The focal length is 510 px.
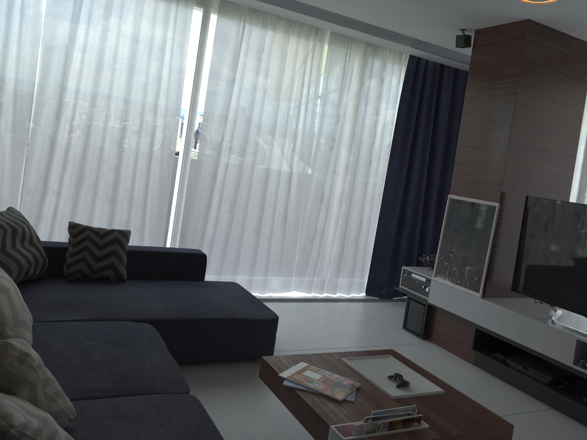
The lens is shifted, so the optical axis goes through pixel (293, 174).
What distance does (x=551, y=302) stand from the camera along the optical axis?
3.39m

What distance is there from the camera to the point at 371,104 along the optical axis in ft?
16.9

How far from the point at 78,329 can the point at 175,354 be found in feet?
2.08

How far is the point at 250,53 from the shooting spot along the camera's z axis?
4.52 meters

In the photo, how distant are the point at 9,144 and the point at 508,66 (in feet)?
12.3

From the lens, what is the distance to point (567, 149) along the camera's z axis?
13.1 ft

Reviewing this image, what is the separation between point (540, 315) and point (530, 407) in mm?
591

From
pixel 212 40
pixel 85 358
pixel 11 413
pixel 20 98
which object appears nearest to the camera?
pixel 11 413

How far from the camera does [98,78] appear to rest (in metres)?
3.94

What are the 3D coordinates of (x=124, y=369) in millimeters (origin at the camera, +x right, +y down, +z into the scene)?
(-712, 823, 2137)

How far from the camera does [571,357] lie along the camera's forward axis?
9.93 feet

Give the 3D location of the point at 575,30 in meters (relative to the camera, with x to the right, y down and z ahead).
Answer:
(2.09, -1.07, 3.75)

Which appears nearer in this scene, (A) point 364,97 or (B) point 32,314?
(B) point 32,314

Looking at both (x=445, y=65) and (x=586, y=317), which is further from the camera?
(x=445, y=65)

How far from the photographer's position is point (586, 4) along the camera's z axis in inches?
127

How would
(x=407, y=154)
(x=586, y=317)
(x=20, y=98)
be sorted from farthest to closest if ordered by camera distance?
(x=407, y=154) → (x=20, y=98) → (x=586, y=317)

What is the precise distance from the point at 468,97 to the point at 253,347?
2544 millimetres

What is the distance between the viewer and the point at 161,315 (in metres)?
2.89

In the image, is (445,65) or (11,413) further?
(445,65)

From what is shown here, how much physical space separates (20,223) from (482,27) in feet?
11.8

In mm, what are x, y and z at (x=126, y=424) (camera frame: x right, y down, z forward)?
(-574, 859, 1739)

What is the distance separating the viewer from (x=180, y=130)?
4414mm

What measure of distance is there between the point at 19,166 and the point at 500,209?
357 cm
